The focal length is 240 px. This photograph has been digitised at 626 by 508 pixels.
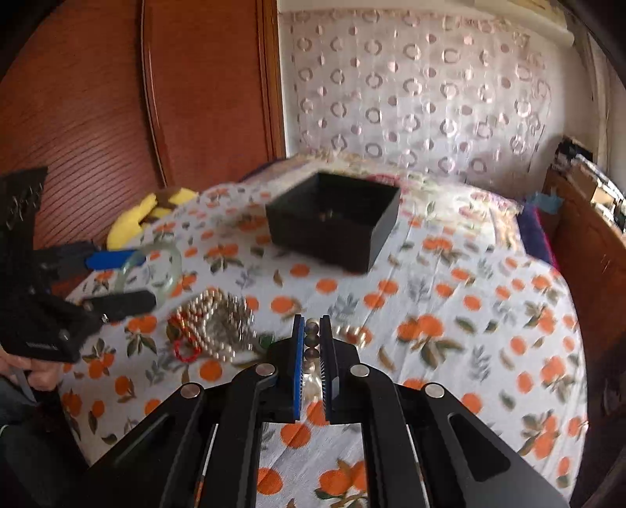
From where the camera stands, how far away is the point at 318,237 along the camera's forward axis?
25.1 centimetres

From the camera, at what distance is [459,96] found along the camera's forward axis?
1.264 meters

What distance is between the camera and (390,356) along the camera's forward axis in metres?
0.179

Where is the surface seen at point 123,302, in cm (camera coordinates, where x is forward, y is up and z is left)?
(11.6, -2.4, 11.9)

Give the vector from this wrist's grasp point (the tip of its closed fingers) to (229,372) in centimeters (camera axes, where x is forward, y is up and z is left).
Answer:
(4.5, -5.2, 6.8)

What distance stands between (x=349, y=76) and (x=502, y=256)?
6.756ft

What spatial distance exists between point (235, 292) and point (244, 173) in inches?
44.70

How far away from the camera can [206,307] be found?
0.706 feet

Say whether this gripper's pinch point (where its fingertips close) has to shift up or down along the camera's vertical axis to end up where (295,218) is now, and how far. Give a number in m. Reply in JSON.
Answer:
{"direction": "up", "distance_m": 0.085}

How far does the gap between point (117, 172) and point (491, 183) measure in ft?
7.934

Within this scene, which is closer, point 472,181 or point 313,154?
point 313,154

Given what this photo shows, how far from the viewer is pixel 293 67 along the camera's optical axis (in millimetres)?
1689

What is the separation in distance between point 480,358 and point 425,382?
0.061 metres

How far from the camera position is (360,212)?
335 mm

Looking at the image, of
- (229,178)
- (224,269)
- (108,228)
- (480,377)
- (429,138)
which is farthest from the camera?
(429,138)

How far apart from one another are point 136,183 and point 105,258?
0.800 m

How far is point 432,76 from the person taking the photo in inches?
49.81

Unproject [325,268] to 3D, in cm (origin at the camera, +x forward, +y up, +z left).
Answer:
(26.3, -0.5, -1.5)

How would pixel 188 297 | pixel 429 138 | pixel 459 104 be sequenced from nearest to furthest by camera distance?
pixel 188 297, pixel 459 104, pixel 429 138

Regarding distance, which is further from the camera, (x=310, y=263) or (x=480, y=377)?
(x=310, y=263)

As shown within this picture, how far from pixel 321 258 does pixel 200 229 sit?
206 mm

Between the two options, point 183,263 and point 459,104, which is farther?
point 459,104

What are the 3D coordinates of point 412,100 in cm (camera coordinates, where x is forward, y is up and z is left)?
(148.2, 131.5, -81.3)

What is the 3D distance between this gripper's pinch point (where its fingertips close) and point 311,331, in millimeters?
8

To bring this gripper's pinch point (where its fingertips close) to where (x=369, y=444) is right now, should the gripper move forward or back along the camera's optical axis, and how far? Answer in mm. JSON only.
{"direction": "back", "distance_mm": 79}

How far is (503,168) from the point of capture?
1.384 metres

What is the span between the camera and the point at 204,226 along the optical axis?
1.157 feet
